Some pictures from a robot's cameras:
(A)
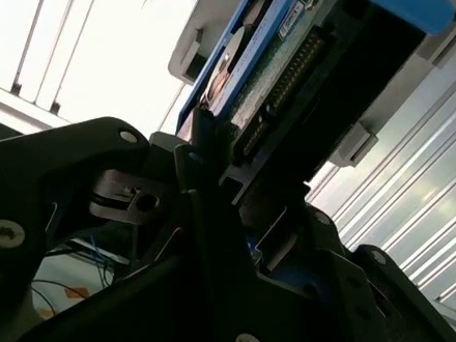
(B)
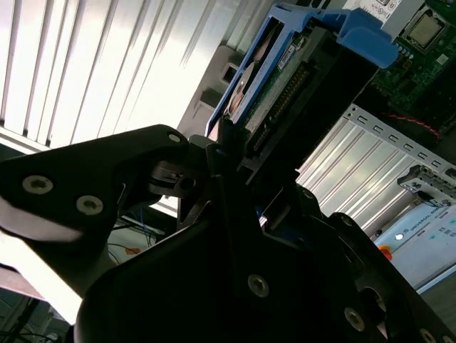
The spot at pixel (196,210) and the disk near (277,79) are 7.3 cm apart.
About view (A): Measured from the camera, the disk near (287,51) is 12.3 cm away.
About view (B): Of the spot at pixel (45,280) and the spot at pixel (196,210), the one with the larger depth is the spot at pixel (196,210).
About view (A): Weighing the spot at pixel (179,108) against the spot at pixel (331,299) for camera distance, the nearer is the spot at pixel (331,299).
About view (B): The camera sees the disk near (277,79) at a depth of 13.1 cm.
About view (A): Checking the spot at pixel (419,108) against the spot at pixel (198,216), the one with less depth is the spot at pixel (198,216).
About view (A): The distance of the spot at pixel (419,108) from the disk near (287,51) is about 32.4 cm.
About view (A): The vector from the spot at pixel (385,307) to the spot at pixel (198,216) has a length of 5.9 cm.
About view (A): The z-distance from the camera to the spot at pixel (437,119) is 40.8 cm.
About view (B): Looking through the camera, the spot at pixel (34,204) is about 6.4 cm away.
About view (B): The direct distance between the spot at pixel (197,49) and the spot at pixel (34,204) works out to 40.3 cm.
